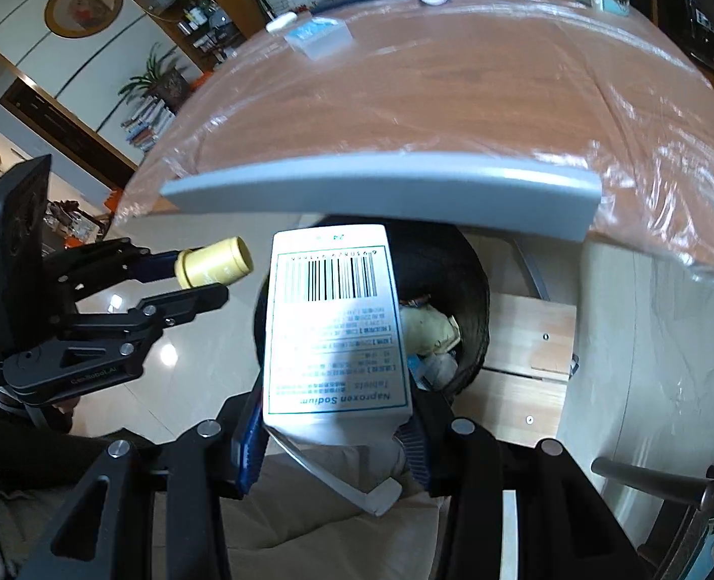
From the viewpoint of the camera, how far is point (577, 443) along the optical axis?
0.63 metres

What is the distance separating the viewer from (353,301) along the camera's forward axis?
0.343 ft

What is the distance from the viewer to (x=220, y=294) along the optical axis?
0.537ft

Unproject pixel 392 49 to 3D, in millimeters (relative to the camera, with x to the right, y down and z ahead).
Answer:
(35, -209, 209)

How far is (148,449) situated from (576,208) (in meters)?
0.17

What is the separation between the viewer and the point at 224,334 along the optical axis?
4.109ft

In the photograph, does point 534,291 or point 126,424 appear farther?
point 126,424

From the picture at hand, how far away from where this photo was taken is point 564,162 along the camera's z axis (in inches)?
4.56

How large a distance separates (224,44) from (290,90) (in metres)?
1.89

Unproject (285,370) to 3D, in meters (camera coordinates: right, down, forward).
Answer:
(-0.021, 0.024, 0.090)

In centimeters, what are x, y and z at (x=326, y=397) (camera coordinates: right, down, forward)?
(-0.9, 3.1, 8.5)

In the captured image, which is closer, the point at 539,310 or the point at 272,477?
the point at 272,477

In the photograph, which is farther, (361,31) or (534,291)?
(534,291)

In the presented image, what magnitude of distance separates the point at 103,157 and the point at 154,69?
1611 mm

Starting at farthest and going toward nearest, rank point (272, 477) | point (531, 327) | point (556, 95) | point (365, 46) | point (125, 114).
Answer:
point (125, 114), point (531, 327), point (272, 477), point (365, 46), point (556, 95)

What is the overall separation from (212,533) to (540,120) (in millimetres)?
210

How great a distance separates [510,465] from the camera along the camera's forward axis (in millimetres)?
66

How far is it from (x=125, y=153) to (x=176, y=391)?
1.36m

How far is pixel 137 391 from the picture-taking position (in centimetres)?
136.9

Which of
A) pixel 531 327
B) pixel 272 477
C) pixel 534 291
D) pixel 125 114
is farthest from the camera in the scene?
pixel 125 114

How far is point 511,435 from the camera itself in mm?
380

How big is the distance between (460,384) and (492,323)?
0.25 meters

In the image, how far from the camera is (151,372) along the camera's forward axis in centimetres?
136.7
